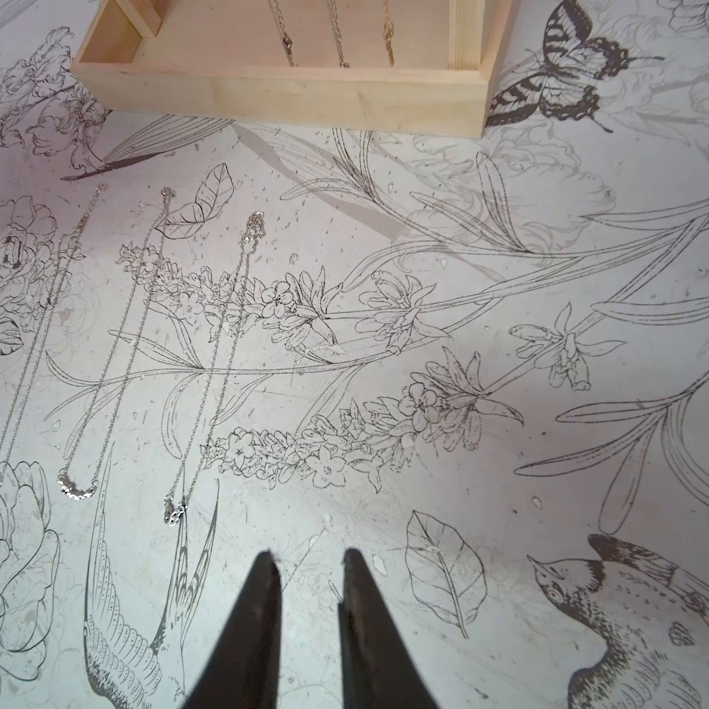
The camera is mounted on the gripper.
the jewelry display stand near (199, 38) left/right of gripper:
Left
forward reach from fingertips to the jewelry display stand:
32.7cm
Cam view up-or-down from the tool axis for the jewelry display stand:
Up
